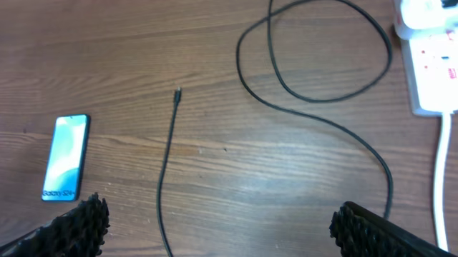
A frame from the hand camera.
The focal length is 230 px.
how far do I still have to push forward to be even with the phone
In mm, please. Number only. 269
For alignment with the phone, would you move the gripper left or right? left
